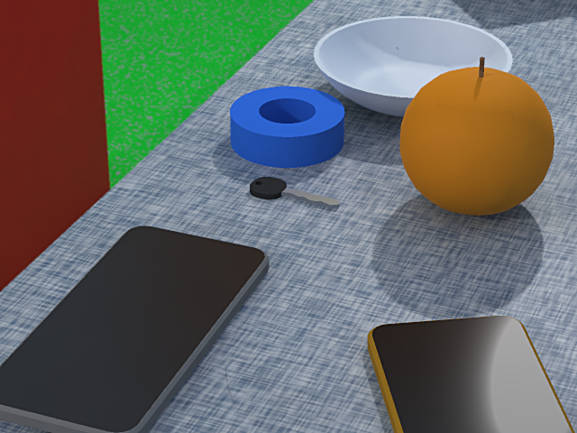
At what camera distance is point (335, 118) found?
0.872 meters

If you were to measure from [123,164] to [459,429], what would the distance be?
2070mm

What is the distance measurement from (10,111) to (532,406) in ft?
5.500

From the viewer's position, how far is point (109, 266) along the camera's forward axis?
758 mm

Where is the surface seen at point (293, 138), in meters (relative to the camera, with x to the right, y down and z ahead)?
(0.003, -0.042, 0.853)

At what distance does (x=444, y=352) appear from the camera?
69.6 centimetres

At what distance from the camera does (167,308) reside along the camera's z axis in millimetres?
726

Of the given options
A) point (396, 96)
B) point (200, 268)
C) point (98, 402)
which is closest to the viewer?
point (98, 402)

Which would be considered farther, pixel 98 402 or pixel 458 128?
pixel 458 128

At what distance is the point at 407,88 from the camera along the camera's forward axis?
3.084 ft

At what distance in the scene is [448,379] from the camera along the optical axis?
2.227ft

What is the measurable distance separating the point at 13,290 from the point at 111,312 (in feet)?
0.198

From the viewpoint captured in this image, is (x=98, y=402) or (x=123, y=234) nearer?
(x=98, y=402)

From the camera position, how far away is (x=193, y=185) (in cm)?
84.5

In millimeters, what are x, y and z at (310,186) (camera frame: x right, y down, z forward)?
(12, -16, 844)

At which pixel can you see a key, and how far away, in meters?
(280, 189), 0.834 meters

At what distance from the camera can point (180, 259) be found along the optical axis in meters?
0.764

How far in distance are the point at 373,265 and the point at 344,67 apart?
20.9cm
